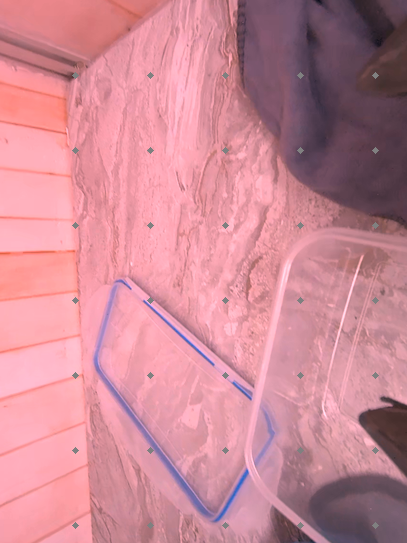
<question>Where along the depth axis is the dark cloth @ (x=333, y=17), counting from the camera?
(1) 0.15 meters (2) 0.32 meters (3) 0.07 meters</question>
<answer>(1)</answer>
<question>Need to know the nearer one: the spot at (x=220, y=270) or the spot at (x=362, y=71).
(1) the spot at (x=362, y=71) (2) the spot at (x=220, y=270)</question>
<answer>(1)</answer>
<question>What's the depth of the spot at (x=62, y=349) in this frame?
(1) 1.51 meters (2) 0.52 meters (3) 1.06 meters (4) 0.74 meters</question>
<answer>(2)</answer>
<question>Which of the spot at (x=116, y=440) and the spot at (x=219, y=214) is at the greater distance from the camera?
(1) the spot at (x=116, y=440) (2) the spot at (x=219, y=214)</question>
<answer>(1)</answer>
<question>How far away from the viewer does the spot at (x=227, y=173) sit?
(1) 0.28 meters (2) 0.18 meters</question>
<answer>(1)</answer>
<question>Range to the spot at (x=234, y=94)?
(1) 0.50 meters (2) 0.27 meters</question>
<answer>(2)</answer>
